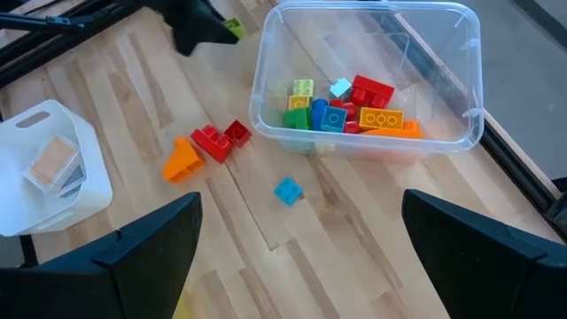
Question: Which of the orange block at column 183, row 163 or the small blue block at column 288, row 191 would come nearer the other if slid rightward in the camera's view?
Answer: The orange block

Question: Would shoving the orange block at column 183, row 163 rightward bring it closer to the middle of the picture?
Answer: Yes

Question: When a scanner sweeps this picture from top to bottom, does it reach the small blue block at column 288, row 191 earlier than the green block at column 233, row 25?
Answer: No

